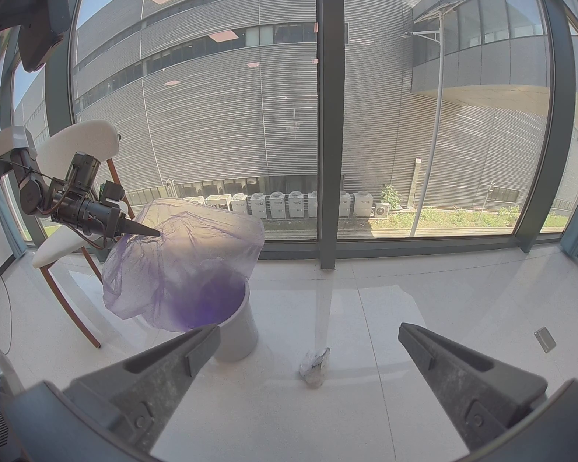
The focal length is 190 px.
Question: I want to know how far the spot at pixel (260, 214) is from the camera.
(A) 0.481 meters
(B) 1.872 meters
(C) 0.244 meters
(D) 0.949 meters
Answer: D

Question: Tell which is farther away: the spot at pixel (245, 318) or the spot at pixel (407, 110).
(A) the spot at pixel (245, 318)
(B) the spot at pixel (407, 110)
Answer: B

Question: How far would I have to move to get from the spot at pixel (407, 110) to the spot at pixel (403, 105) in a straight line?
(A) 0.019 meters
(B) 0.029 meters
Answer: B

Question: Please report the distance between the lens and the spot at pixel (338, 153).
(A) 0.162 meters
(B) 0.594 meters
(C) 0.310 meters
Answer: B

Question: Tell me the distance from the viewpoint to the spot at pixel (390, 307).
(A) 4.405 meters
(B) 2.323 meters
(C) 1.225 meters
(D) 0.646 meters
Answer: D

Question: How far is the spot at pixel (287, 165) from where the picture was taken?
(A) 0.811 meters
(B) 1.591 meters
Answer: A

